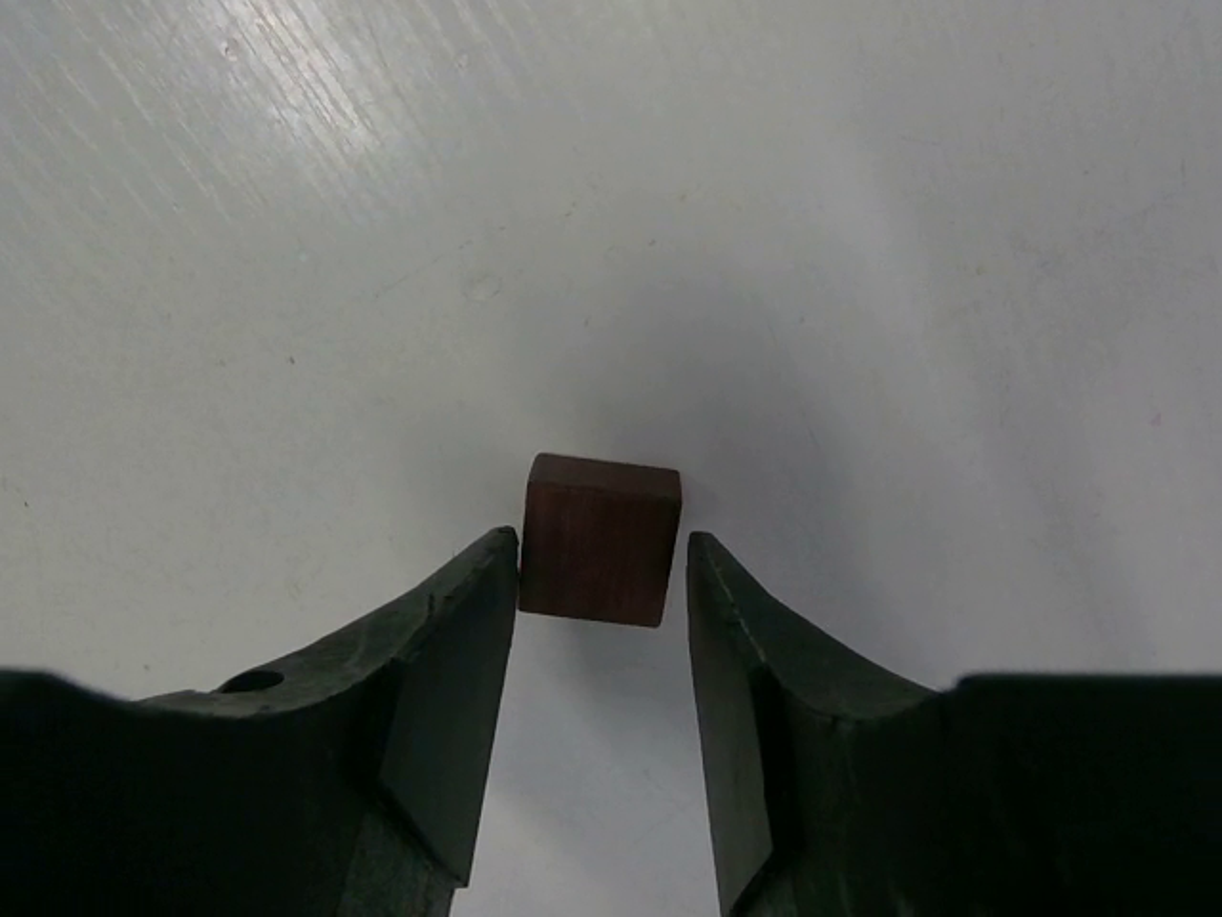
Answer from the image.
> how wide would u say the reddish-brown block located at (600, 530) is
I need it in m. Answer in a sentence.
It's about 0.029m across.
